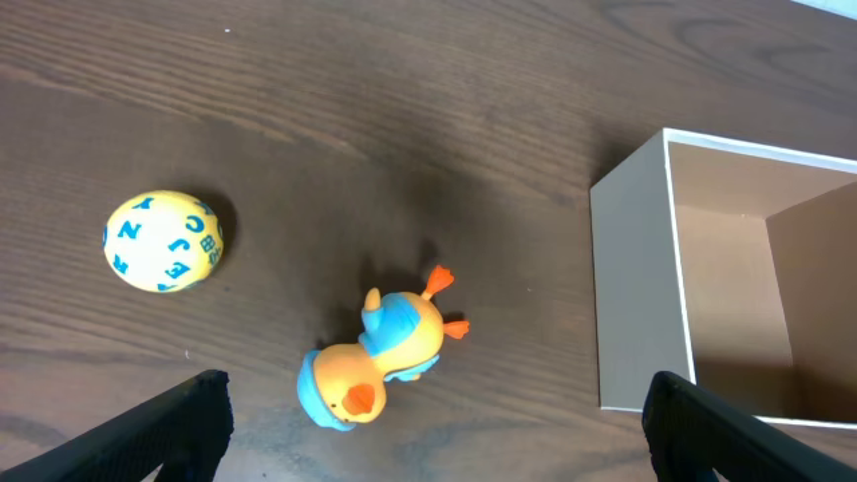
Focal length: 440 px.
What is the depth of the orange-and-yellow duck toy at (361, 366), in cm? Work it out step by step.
Real span ≈ 12.4 cm
Endpoints: (309, 416), (453, 278)
Apparent span = √((453 - 309)² + (416 - 278)²) = 199 px
Distance = focal length · real span / apparent span = 440 · 12.4 / 199 = 27.4 cm
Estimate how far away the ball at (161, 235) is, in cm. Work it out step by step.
Real span ≈ 6.1 cm
Endpoints: (156, 192), (169, 291)
Apparent span = √((169 - 156)² + (291 - 192)²) = 100 px
Distance = focal length · real span / apparent span = 440 · 6.1 / 100 = 26.8 cm
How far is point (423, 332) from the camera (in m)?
0.275
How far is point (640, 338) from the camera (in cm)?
29.1
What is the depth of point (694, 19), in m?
0.487
